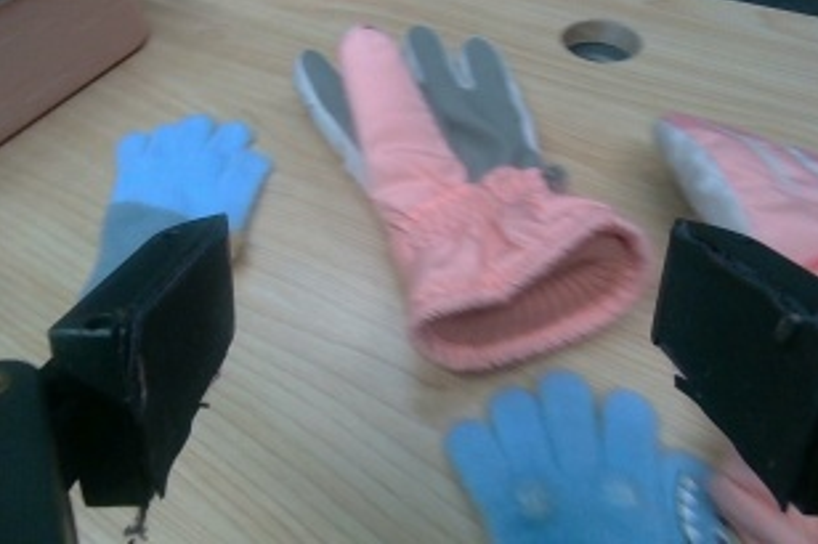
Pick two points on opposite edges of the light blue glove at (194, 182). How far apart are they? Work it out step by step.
Physical size ~ 8.6 cm
Edge pixels: (107, 213), (268, 157)
Size in the image = sqrt((268 - 107)**2 + (213 - 157)**2) = 170 px
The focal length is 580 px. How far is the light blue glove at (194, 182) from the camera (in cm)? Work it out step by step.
Distance from the camera = focal length * physical size / size in the image = 580 * 8.6 / 170 = 29.3 cm
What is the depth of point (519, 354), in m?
0.222
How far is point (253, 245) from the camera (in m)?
0.279
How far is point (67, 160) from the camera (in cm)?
32.8
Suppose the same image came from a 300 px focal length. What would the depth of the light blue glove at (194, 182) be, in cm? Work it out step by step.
Distance from the camera = focal length * physical size / size in the image = 300 * 8.6 / 170 = 15.2 cm
